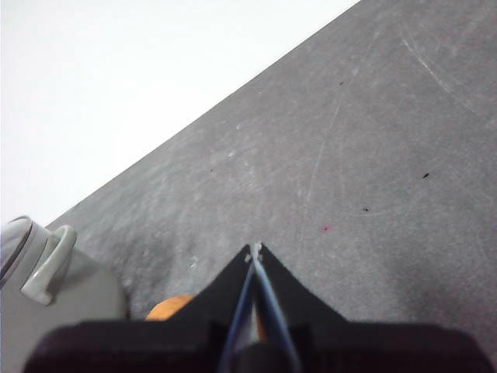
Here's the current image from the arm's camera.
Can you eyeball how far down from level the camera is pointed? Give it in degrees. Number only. 28
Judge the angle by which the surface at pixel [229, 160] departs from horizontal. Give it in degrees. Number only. 0
